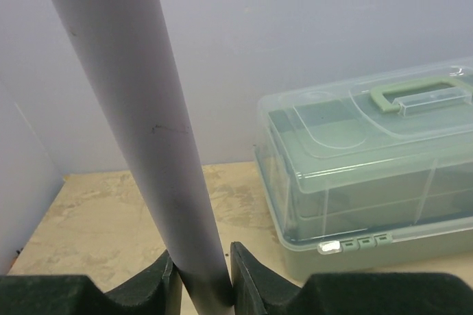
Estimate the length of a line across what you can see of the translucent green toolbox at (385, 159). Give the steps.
Real span ≈ 26.0 cm
Endpoints: (370, 76), (405, 261)
Span in pixels = √((405 − 370)² + (261 − 76)²) = 188 px
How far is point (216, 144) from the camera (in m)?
0.634
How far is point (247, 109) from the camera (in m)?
0.577
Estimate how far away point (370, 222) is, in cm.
34.7
